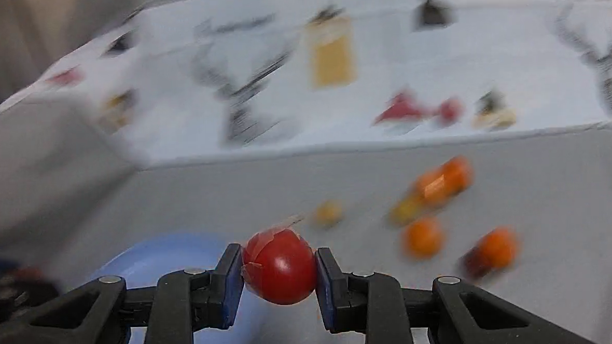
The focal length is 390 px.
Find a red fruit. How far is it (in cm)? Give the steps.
Pixel: (279, 263)
Edges: (279, 227), (279, 304)
Span in the image = 304 - 227 = 77 px
Physical span ≈ 2.8 cm
Distance = focal length × physical span / span in the image = 390 × 2.8 / 77 = 14.2 cm
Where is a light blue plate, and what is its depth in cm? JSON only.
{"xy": [158, 256], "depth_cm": 40.2}
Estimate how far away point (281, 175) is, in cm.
50.7
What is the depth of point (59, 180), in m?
0.444
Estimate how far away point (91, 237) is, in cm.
46.2
